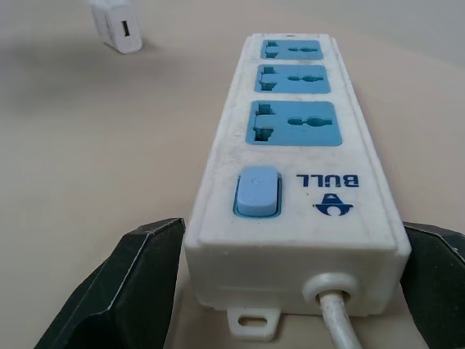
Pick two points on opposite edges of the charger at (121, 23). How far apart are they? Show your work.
Real span ≈ 3.5 cm
Opposite edges: (97, 29), (137, 20)
Span in pixels = √((137 - 97)² + (29 - 20)²) = 41 px
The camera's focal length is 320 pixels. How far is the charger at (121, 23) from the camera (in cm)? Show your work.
Depth = focal length · real span / span in pixels = 320 · 3.5 / 41 = 27.3 cm
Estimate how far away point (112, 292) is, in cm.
6.1
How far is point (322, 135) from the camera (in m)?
0.111
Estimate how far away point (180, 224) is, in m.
0.098
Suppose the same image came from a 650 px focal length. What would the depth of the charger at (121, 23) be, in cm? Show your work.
Depth = focal length · real span / span in pixels = 650 · 3.5 / 41 = 55.5 cm
